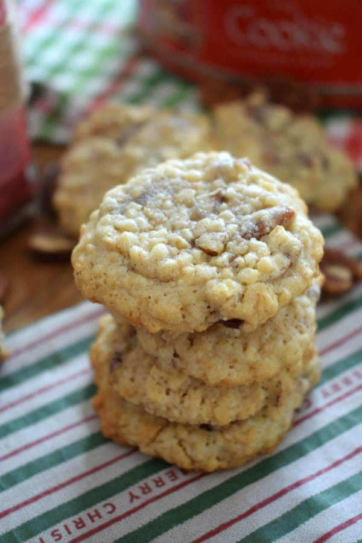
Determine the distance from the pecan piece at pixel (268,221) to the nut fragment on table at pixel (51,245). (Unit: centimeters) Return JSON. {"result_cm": 12.4}
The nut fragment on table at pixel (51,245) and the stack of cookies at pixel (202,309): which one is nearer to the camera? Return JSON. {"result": "stack of cookies"}
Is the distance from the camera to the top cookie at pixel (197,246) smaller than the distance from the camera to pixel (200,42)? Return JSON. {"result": true}
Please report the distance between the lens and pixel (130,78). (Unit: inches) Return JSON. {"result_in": 19.5}
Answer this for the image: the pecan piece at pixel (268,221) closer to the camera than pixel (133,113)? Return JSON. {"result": true}
